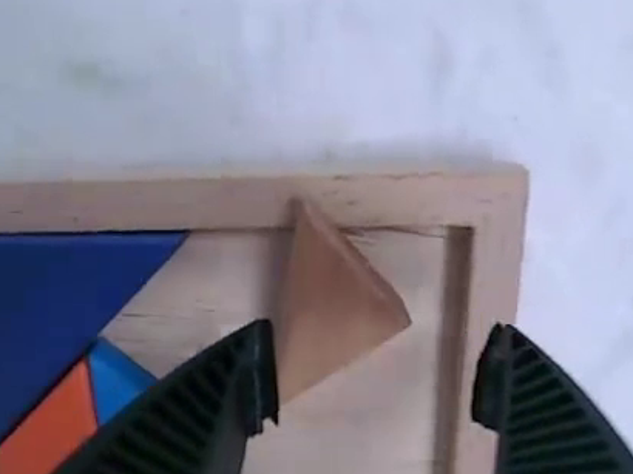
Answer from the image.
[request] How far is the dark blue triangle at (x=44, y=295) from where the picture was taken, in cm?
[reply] Approximately 13.5 centimeters
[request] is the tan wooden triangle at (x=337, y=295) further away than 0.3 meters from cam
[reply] No
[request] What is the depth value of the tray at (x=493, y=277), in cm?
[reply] Approximately 13.3 centimeters
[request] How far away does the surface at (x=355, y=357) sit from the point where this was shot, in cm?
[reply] Approximately 13.5 centimeters
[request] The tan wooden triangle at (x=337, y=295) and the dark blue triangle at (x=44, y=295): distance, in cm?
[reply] Approximately 5.6 centimeters
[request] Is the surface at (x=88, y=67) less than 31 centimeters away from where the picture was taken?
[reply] Yes
